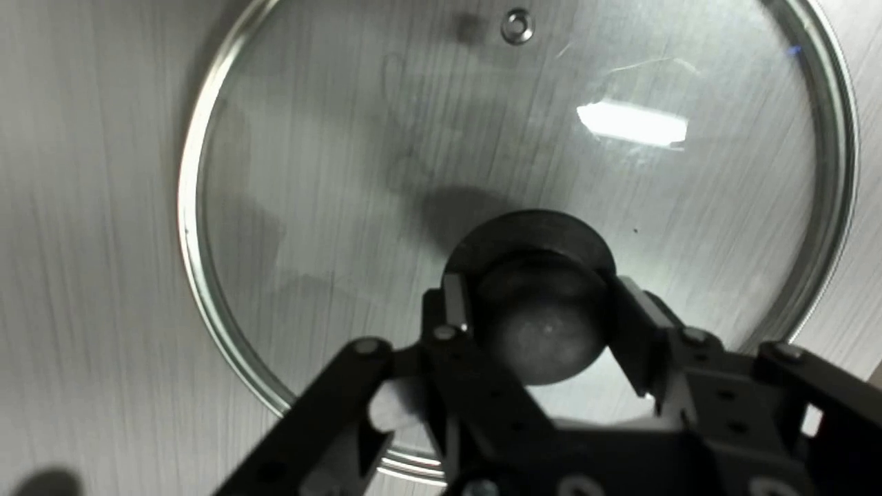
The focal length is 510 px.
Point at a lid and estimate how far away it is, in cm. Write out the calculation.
Pixel: (402, 119)
Endpoints: (180, 205), (850, 205)
Size in the image = 850 − 180 = 670 px
True size ≈ 25.9 cm
Depth = focal length × true size / size in the image = 510 × 25.9 / 670 = 19.7 cm
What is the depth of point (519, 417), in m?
0.090
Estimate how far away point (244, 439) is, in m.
0.249
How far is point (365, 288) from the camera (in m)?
0.214
